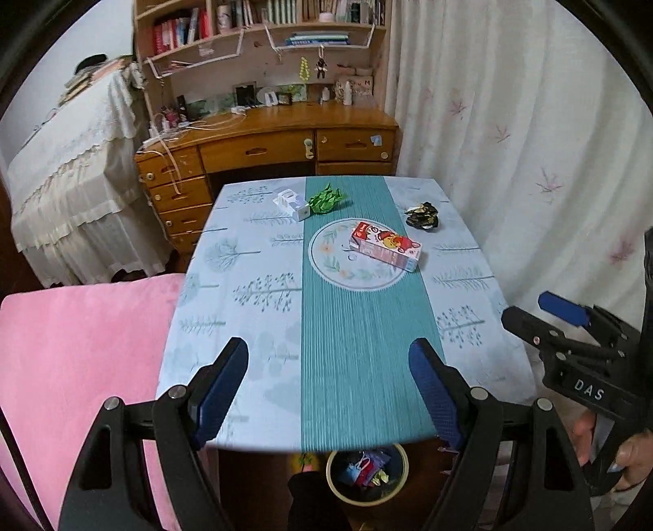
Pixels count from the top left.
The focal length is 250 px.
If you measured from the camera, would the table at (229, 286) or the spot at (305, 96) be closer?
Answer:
The table at (229, 286).
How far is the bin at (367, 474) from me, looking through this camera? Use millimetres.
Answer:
Around 619 millimetres.
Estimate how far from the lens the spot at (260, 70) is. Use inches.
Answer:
Around 38.8 inches.
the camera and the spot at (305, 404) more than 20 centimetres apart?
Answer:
Yes.
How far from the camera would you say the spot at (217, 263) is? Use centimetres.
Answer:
Around 47.9 centimetres.
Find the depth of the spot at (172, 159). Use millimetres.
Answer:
Around 846 millimetres.
